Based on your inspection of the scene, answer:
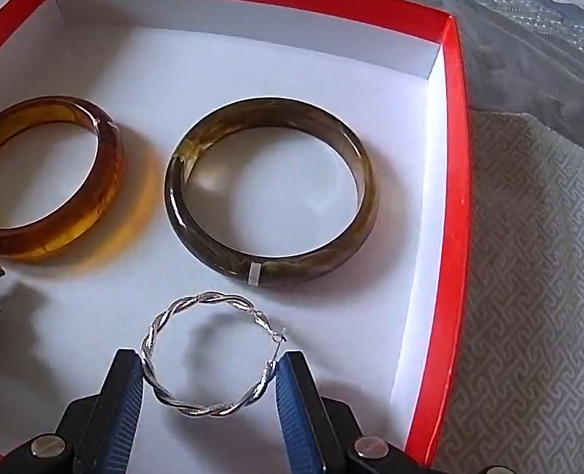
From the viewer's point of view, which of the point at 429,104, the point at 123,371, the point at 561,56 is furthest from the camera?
the point at 561,56

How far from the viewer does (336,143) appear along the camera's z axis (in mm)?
172

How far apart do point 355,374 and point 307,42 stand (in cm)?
14.8

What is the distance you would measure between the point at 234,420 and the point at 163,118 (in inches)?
4.91

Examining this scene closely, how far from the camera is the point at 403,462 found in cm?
7.6

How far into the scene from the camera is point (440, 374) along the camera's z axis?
10.1cm

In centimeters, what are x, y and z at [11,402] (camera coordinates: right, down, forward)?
(-8.8, 5.4, 11.5)

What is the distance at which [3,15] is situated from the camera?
6.42 inches

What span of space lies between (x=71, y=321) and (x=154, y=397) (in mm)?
39

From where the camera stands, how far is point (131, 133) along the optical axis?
0.17 m

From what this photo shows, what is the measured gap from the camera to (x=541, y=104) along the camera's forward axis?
0.723 ft

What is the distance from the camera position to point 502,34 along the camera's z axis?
0.27 m

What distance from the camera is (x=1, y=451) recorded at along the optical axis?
0.347ft

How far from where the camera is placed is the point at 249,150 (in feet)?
0.56

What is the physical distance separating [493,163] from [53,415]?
0.20m

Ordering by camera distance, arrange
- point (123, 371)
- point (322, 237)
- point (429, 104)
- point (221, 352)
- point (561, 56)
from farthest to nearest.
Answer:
1. point (561, 56)
2. point (429, 104)
3. point (322, 237)
4. point (221, 352)
5. point (123, 371)

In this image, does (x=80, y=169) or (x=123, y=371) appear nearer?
(x=123, y=371)

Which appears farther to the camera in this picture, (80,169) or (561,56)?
(561,56)

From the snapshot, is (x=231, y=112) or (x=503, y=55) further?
(x=503, y=55)

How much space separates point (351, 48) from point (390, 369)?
141 mm

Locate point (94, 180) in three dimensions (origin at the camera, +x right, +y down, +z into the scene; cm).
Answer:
(-7.0, -2.1, 14.8)

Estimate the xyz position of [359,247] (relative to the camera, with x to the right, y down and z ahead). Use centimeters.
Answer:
(2.3, 0.3, 14.9)

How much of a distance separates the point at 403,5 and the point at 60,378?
19.6 cm
